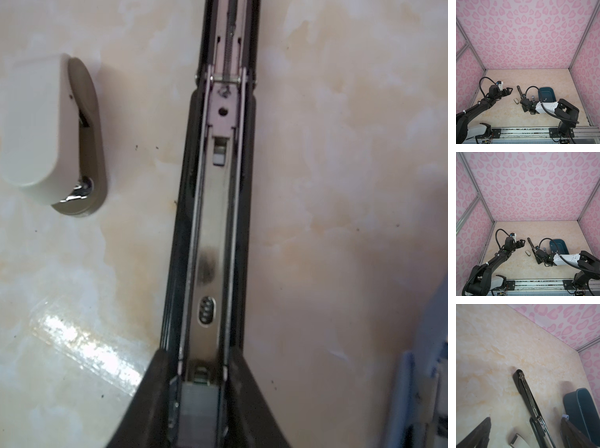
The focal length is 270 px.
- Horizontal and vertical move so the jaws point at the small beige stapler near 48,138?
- 5.2 centimetres left / 6.7 centimetres up
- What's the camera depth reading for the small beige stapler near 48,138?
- 9.5 centimetres
